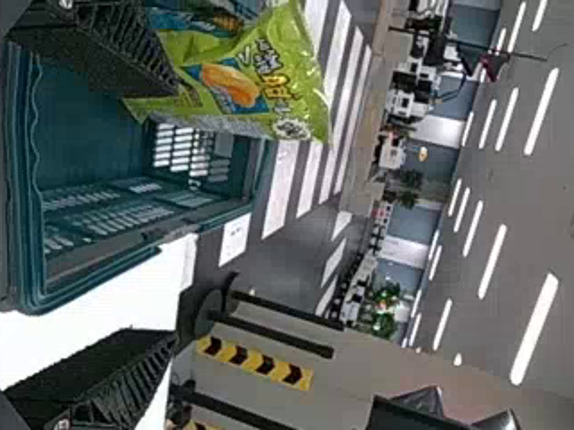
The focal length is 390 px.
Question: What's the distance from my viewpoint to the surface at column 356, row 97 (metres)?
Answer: 5.57 m

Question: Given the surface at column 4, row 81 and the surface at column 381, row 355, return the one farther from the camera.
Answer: the surface at column 381, row 355

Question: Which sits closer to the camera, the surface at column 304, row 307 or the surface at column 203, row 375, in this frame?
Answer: the surface at column 203, row 375

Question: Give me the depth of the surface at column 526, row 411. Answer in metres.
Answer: 2.44 m

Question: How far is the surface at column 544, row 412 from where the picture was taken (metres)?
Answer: 2.44 m

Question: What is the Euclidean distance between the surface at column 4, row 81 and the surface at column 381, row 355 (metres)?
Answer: 3.02 m

